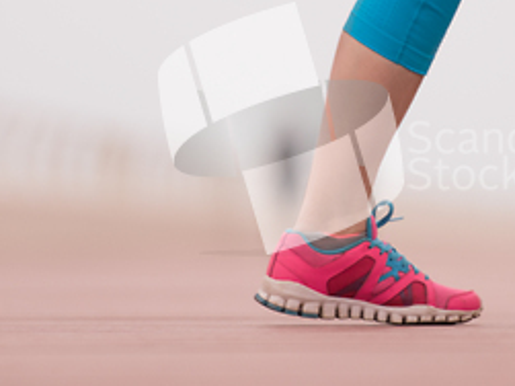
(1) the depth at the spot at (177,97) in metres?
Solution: Around 2.40 m.
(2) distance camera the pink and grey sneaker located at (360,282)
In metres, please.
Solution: 1.79 m or so.
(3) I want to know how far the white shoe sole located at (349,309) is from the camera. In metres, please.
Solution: That's 1.79 m.
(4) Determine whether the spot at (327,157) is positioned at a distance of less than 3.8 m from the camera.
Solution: Yes.
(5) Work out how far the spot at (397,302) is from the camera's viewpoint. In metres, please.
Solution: Estimated at 1.80 m.
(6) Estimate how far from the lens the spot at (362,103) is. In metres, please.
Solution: Around 1.80 m.
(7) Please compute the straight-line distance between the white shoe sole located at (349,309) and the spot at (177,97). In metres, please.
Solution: Around 0.71 m, point to point.
